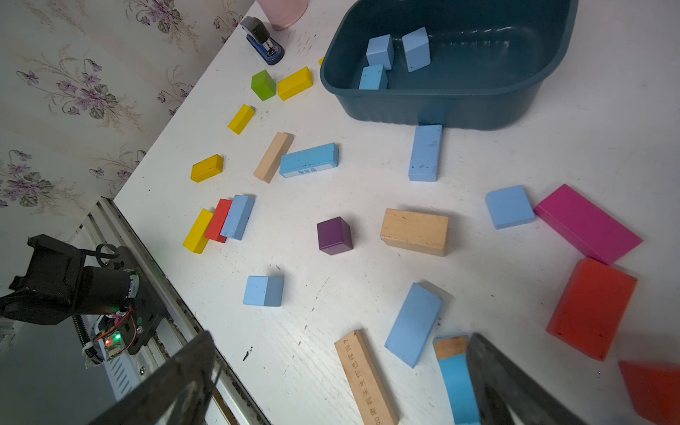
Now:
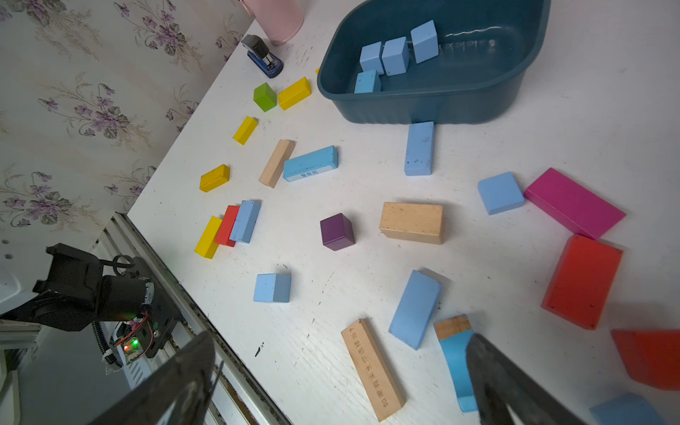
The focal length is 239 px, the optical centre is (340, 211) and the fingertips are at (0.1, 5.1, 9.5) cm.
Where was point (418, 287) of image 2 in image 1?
[418, 301]
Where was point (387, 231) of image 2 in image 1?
[388, 240]
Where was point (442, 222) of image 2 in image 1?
[447, 234]
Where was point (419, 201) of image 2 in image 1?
[422, 209]
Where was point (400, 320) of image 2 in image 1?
[398, 334]
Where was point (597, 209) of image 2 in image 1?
[611, 232]
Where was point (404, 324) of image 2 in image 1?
[402, 339]
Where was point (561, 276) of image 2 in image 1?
[569, 301]
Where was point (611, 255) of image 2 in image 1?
[624, 282]
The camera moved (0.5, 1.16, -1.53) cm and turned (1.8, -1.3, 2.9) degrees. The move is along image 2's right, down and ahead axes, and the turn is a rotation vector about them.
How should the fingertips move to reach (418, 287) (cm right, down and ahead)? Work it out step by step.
In image 1: (418, 301)
Lens distortion: small
Corrected for the turn = (418, 301) rotated by (-1.8, 1.3, -2.9) degrees = (430, 306)
Shift in y = 306 - 287 = 19 px
Pixels from centre = 306 - 211 = 95 px
Depth = (focal length * move down - pixels from centre * move ahead) / shift = (239 * 1.16 - 95 * (-1.53)) / 19 = (277.24 - (-145.35)) / 19 = 422.59 / 19 = 22.2 cm
Right of the camera ≈ 7.2 cm
Down from the camera ≈ 6.7 cm
Offset = (right, down, depth) - fingertips = (7.2, 6.7, 22.2) - (0.1, 5.1, 9.5) = (7.1, 1.6, 12.7) cm
Between the fingers? no
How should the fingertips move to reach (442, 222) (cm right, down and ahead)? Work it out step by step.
In image 1: (447, 234)
Lens distortion: small
Corrected for the turn = (447, 234) rotated by (-1.8, 1.3, -2.9) degrees = (455, 236)
Shift in y = 236 - 222 = 14 px
Pixels from centre = 236 - 211 = 25 px
Depth = (focal length * move down - pixels from centre * move ahead) / shift = (239 * 1.16 - 25 * (-1.53)) / 14 = (277.24 - (-38.25)) / 14 = 315.49 / 14 = 22.5 cm
Right of the camera = (x - centre x) * depth / focal length = (442 - 340) * 22.5 / 239 = 9.6 cm
Down from the camera = (y - centre y) * depth / focal length = (222 - 211) * 22.5 / 239 = 1.0 cm
Offset = (right, down, depth) - fingertips = (9.6, 1.0, 22.5) - (0.1, 5.1, 9.5) = (9.5, -4.1, 13.0) cm
Between the fingers? no
